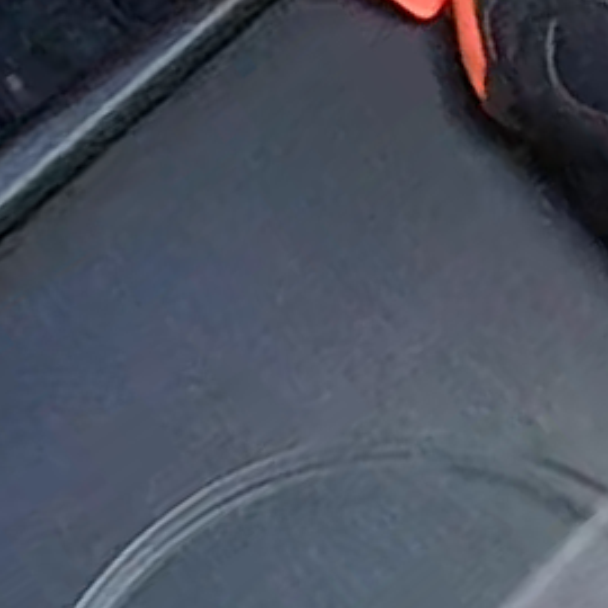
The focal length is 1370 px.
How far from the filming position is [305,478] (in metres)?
0.361

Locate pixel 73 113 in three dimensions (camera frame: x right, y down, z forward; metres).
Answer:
(-0.068, -0.057, 0.414)

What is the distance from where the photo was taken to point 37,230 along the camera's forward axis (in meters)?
0.404

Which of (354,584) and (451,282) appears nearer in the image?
(354,584)

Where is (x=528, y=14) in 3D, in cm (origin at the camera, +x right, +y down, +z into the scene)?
(6.6, -8.6, 40.0)

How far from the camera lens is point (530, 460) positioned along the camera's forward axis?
0.351 m

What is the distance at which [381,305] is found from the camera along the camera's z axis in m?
0.392

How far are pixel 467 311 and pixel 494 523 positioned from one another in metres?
0.065

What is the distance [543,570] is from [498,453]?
0.106 ft

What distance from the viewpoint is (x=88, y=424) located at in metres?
0.382

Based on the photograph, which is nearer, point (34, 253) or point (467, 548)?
point (467, 548)

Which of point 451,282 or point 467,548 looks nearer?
point 467,548

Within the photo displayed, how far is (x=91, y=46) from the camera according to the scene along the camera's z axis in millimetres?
421

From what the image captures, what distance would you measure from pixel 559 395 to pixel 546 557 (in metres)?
0.045

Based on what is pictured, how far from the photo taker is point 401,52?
0.425 metres

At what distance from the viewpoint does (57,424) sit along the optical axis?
0.383m

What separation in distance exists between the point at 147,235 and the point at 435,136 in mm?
91

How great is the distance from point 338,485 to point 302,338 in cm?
4.9

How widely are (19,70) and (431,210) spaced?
0.129 meters

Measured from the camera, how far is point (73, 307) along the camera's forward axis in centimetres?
39.6

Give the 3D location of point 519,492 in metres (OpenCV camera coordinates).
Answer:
(0.055, 0.048, 0.349)
